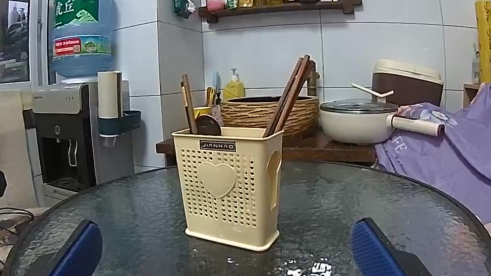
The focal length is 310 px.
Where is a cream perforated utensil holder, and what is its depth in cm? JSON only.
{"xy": [227, 175], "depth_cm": 39.2}
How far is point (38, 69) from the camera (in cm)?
118.5
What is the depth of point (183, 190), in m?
0.437
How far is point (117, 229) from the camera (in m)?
0.467
